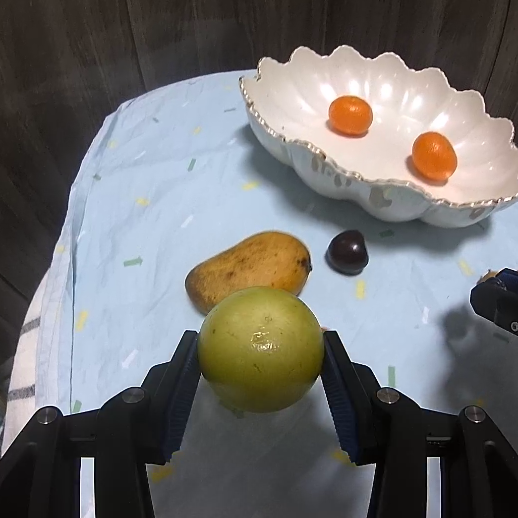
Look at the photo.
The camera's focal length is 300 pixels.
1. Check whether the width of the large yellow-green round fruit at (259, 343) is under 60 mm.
Yes
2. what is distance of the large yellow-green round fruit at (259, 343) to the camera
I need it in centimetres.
9.0 cm
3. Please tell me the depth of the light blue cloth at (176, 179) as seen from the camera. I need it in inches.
10.1 in
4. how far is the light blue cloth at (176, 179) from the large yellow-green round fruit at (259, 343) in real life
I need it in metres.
0.206 m
